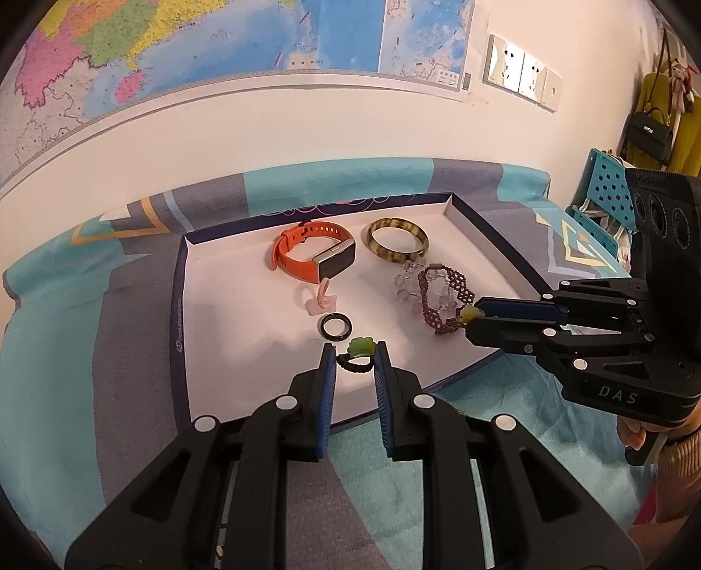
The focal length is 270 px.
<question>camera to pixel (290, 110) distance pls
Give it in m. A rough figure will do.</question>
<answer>0.24m</answer>
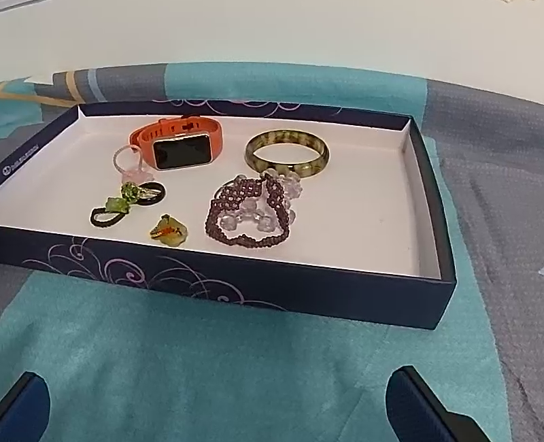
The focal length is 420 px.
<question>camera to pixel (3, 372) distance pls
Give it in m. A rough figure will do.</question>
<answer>0.16m</answer>
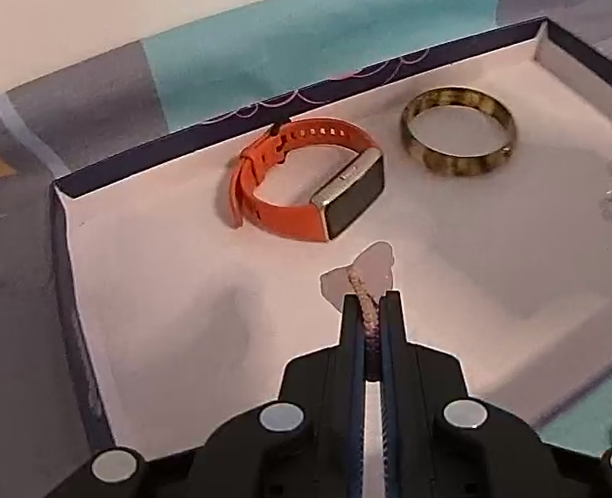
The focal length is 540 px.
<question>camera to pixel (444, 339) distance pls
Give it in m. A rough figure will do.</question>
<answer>0.20m</answer>
